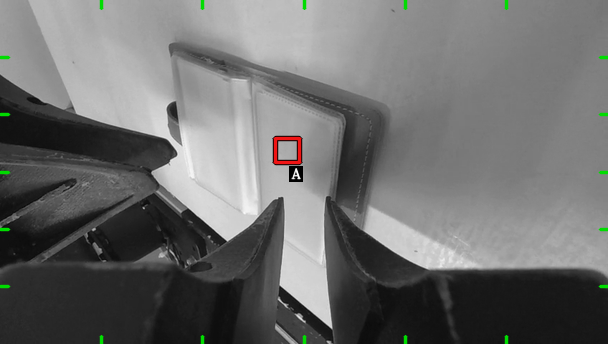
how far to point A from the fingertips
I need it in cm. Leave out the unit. 3.2
